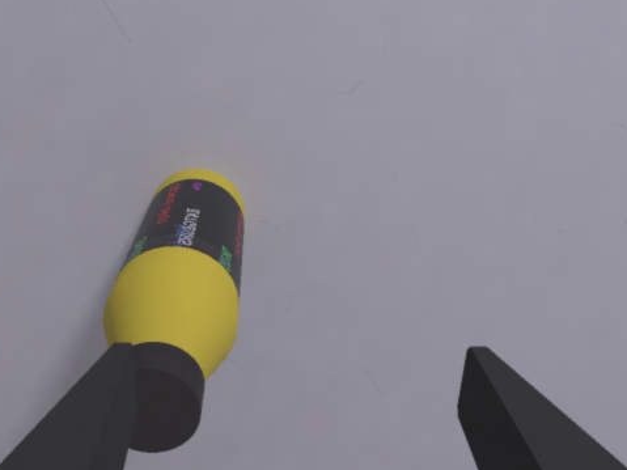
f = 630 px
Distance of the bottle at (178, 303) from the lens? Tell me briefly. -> The camera depth at the bottle at (178, 303) is 20.2 cm.
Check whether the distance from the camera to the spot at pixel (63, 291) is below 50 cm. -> yes
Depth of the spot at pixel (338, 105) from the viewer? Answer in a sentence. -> The range from the camera to the spot at pixel (338, 105) is 29.7 cm.
